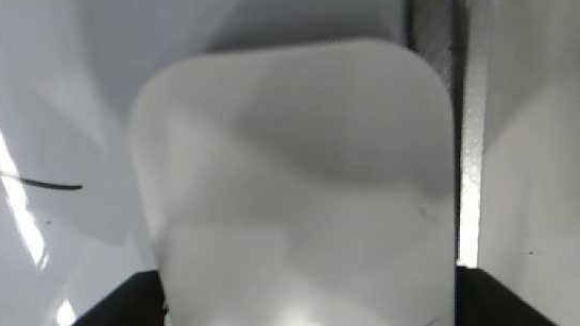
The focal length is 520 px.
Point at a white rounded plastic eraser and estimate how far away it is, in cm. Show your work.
Position in the image: (303, 268)
Edge pixels: (157, 258), (452, 253)
Size in pixels = sqrt((452 - 157)**2 + (258 - 253)**2) = 295 px
True size ~ 6.1 cm
Depth = focal length * true size / size in pixels = 520 * 6.1 / 295 = 10.8 cm
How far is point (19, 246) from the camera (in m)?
0.14
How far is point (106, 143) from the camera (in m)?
0.13
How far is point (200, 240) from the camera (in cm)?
10.8
